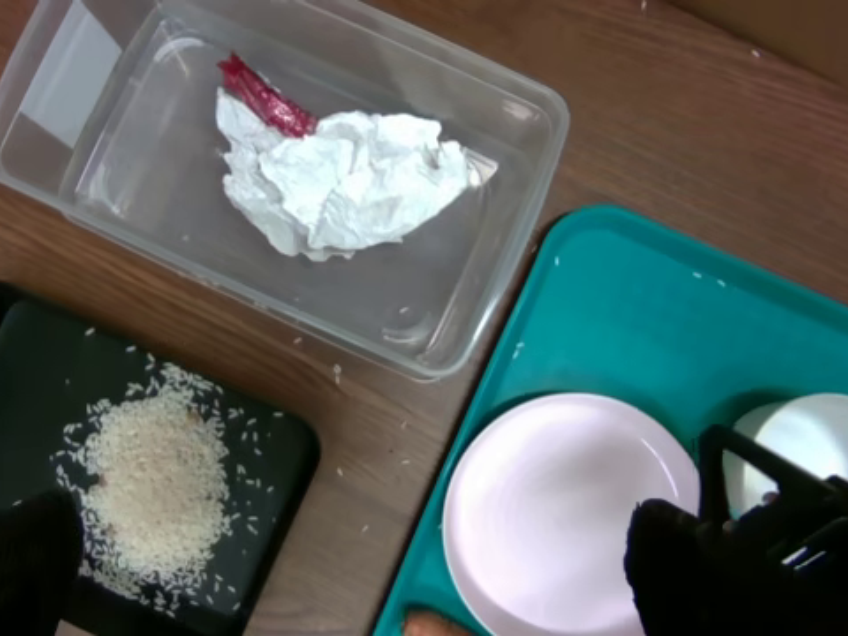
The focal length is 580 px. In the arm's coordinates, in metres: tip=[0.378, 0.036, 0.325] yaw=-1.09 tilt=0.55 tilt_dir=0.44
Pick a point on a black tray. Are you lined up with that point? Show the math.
Black tray: at (20, 370)
Spot straight below the gripper: (342, 405)
Error right in the image ≈ -0.239 m
Error up in the image ≈ 0.022 m
Image right, in the arm's axes = (cos(yaw), sin(yaw)) = (cos(-1.09), sin(-1.09)) = (0.462, -0.887)
Image up, in the arm's axes = (-sin(yaw), cos(yaw)) = (0.887, 0.462)
Move = error right × image right + error up × image up = -0.239 × (0.462, -0.887) + 0.022 × (0.887, 0.462) = (-0.091, 0.222) m
Goal = tip + move = (0.378, 0.036) + (-0.091, 0.222) = (0.287, 0.258) m
Distance to move = √((-0.091)² + 0.222²) = 0.240 m
Lined up (within 0.02 m)? 0.240 ≥ 0.02, so no
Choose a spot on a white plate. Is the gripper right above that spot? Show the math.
White plate: at (573, 458)
Spot straight below the gripper: (342, 405)
Error right in the image ≈ 0.169 m
Error up in the image ≈ -0.036 m
Image right, in the arm's axes = (cos(yaw), sin(yaw)) = (cos(-1.09), sin(-1.09)) = (0.462, -0.887)
Image up, in the arm's axes = (-sin(yaw), cos(yaw)) = (0.887, 0.462)
Move = error right × image right + error up × image up = 0.169 × (0.462, -0.887) + (-0.036) × (0.887, 0.462) = (0.046, -0.167) m
Goal = tip + move = (0.378, 0.036) + (0.046, -0.167) = (0.424, -0.131) m
Distance to move = √(0.046² + (-0.167)²) = 0.173 m
Lined up (within 0.02 m)? 0.173 ≥ 0.02, so no
